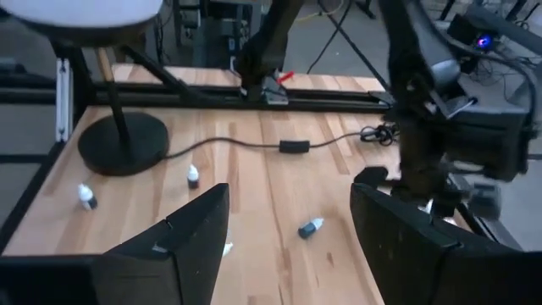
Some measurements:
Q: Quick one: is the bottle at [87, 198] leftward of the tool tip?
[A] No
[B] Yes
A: B
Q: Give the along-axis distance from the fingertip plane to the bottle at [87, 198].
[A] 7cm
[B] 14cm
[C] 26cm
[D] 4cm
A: C
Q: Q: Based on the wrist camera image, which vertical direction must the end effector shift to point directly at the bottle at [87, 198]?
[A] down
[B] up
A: A
